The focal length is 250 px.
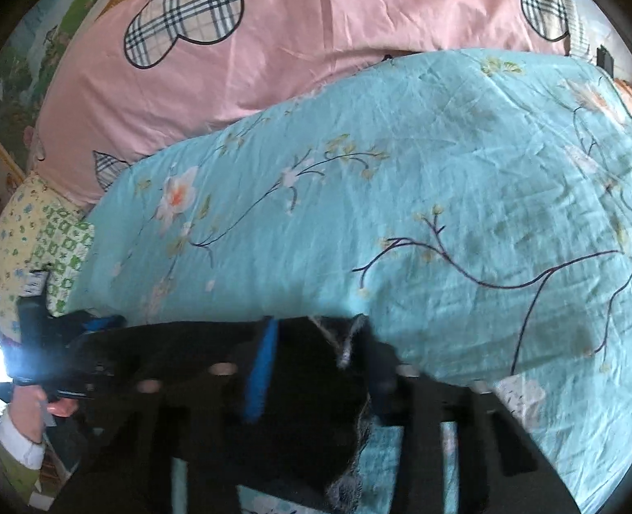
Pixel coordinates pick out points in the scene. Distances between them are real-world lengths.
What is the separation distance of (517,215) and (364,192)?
106mm

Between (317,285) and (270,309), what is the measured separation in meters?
0.035

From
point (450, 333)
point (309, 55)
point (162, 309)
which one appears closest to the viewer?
point (450, 333)

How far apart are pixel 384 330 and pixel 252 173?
0.673 feet

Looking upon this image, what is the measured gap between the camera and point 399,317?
0.398 feet

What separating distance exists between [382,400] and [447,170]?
15.1 centimetres

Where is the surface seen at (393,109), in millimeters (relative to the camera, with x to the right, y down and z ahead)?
(76, -144, 207)

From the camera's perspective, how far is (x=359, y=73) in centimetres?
26.1

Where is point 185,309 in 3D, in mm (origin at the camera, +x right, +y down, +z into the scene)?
(-117, 47, 201)

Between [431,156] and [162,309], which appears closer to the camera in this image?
[431,156]

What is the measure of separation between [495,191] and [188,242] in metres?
0.284

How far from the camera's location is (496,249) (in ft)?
0.367

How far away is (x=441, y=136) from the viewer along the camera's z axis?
166mm

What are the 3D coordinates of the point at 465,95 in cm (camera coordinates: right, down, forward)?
(14.8, -16.0, 17.6)

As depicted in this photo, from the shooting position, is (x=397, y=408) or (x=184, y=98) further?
(x=184, y=98)

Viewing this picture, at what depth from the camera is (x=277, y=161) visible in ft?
0.781

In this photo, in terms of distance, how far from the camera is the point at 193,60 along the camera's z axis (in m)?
0.257

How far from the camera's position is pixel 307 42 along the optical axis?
24.0 cm

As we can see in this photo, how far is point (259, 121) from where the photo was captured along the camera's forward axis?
0.304 m

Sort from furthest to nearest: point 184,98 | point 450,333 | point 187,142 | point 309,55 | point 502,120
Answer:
point 187,142
point 184,98
point 309,55
point 502,120
point 450,333

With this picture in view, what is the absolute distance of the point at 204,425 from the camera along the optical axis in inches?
2.00

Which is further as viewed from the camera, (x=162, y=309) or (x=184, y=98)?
(x=184, y=98)

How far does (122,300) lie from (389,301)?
355 mm
